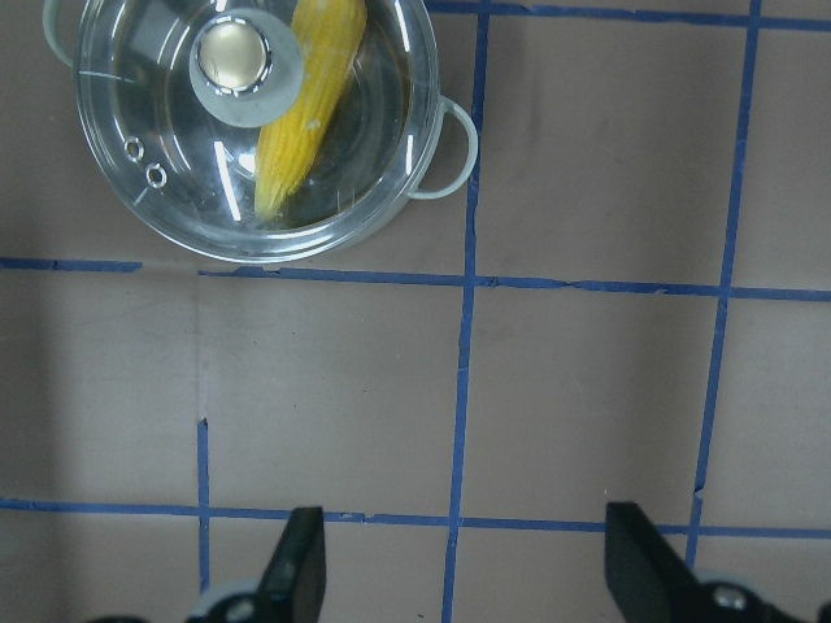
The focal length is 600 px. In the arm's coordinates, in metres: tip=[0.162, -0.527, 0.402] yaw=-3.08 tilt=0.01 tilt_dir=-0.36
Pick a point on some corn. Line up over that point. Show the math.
Corn: at (327, 26)
Going straight down, the gripper lands at: (435, 334)
Offset right in the picture ≈ -0.076 m
Offset up in the picture ≈ 0.239 m
Picture right, in the arm's axes = (cos(yaw), sin(yaw)) = (cos(-3.08), sin(-3.08)) = (-0.998, -0.062)
Picture up, in the arm's axes = (-sin(yaw), cos(yaw)) = (0.062, -0.998)
Move = offset right × picture right + offset up × picture up = -0.076 × (-0.998, -0.062) + 0.239 × (0.062, -0.998) = (0.091, -0.234) m
Goal = tip + move = (0.162, -0.527) + (0.091, -0.234) = (0.253, -0.761) m
Length of the move = √(0.091² + (-0.234)²) = 0.251 m
Lined up before moving (within 0.02 m)? 0.251 ≥ 0.02, so no
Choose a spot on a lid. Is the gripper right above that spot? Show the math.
Lid: at (275, 113)
Going straight down, the gripper lands at: (435, 334)
Offset right in the picture ≈ -0.099 m
Offset up in the picture ≈ 0.161 m
Picture right, in the arm's axes = (cos(yaw), sin(yaw)) = (cos(-3.08), sin(-3.08)) = (-0.998, -0.062)
Picture up, in the arm's axes = (-sin(yaw), cos(yaw)) = (0.062, -0.998)
Move = offset right × picture right + offset up × picture up = -0.099 × (-0.998, -0.062) + 0.161 × (0.062, -0.998) = (0.109, -0.155) m
Goal = tip + move = (0.162, -0.527) + (0.109, -0.155) = (0.271, -0.682) m
Length of the move = √(0.109² + (-0.155)²) = 0.189 m
Lined up (within 0.02 m)? 0.189 ≥ 0.02, so no
